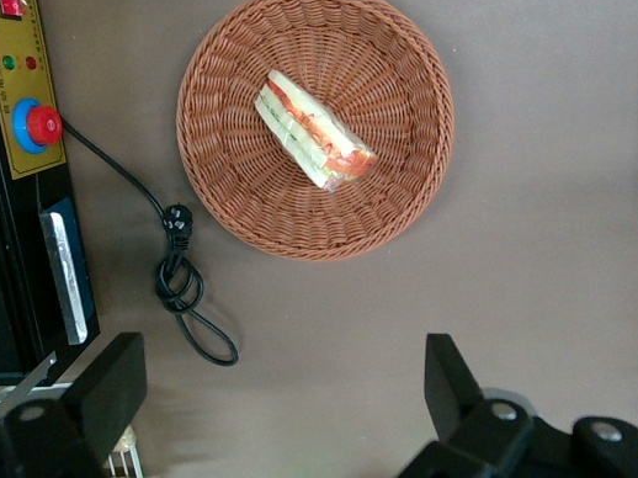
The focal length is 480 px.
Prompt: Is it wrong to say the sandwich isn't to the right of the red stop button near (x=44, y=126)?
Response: yes

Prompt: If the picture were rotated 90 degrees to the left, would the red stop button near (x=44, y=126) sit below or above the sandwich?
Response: below

